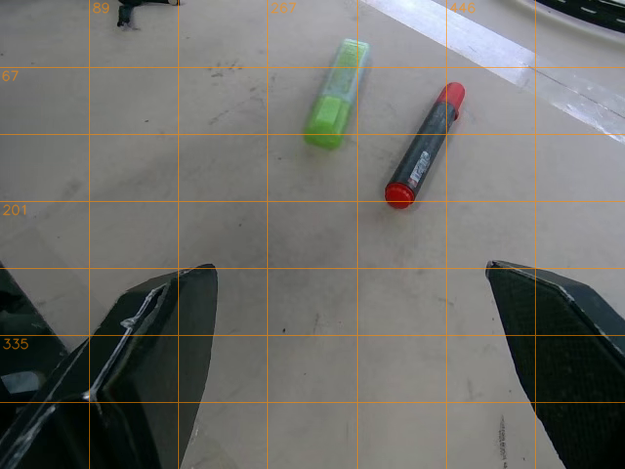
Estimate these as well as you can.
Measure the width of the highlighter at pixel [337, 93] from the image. The highlighter at pixel [337, 93] measures 2.2 cm across.
